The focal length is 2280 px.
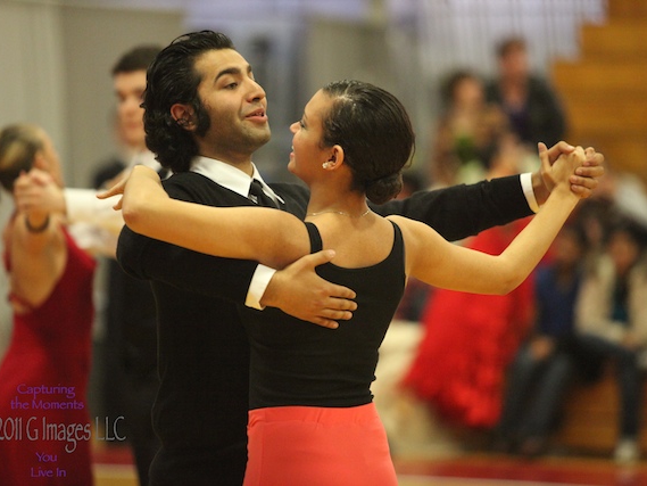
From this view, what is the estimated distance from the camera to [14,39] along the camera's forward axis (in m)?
13.3

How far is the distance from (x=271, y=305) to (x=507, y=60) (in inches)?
469

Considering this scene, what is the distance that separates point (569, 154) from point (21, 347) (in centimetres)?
252

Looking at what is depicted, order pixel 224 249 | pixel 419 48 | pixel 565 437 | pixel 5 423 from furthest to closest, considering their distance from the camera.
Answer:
pixel 419 48 > pixel 565 437 > pixel 5 423 > pixel 224 249

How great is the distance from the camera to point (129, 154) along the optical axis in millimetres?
11035

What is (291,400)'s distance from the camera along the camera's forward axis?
463 cm

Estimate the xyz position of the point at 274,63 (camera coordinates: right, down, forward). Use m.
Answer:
(-0.39, -1.44, 18.20)

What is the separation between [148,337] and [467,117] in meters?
8.65

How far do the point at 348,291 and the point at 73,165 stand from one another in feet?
34.6

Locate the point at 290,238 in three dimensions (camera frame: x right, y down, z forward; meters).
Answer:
(-0.07, -0.01, 4.64)

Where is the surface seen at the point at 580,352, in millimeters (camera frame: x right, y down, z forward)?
(1574, 669, 13940)

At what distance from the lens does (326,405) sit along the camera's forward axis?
4.63 metres

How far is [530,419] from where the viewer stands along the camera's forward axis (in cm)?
1368

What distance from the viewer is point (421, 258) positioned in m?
4.94

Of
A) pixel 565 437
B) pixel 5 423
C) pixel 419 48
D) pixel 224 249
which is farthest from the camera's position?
pixel 419 48

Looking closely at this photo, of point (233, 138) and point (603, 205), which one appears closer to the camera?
point (233, 138)

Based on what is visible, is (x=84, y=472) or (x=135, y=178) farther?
(x=84, y=472)

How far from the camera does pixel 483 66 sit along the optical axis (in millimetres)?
20182

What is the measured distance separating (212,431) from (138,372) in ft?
9.43

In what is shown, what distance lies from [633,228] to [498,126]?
5.61 feet

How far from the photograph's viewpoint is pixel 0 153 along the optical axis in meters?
7.56

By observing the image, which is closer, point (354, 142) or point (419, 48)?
point (354, 142)

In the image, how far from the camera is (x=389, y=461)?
15.7 feet
